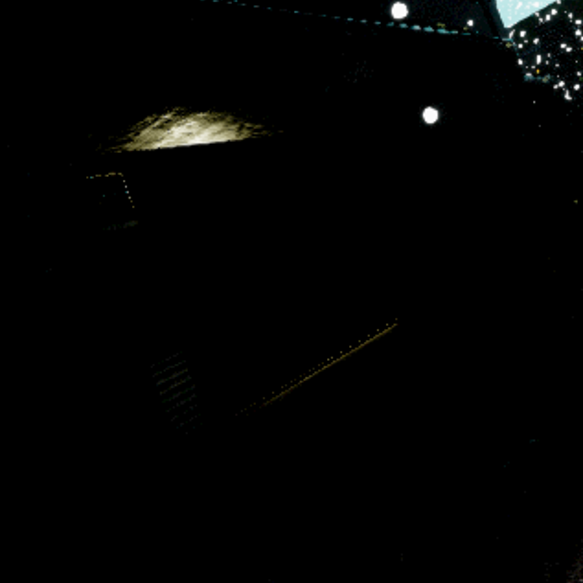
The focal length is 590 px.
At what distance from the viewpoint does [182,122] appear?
632 cm

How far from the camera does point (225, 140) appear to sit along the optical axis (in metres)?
7.67

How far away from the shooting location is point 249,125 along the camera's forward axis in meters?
7.32

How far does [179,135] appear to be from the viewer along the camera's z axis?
676 cm
